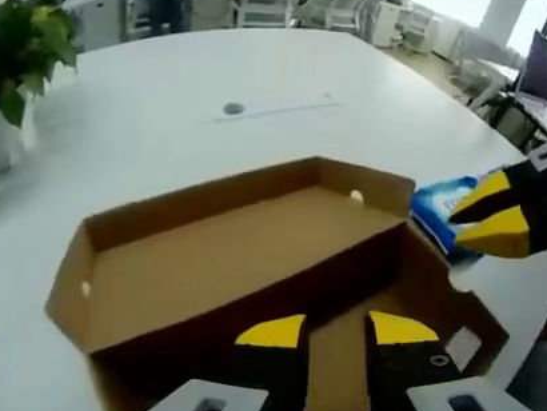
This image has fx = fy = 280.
### How far does the camera sit from the point at column 386, row 295? (Unit: cm)
28

### Which one's nearer, the point at column 250, row 210 or the point at column 198, row 99?
point at column 250, row 210

### Which object, the point at column 102, row 168 or the point at column 135, row 347, has more distance to the camera?
point at column 102, row 168

### Estimate depth: the point at column 422, row 22. (Unit: cm)
334

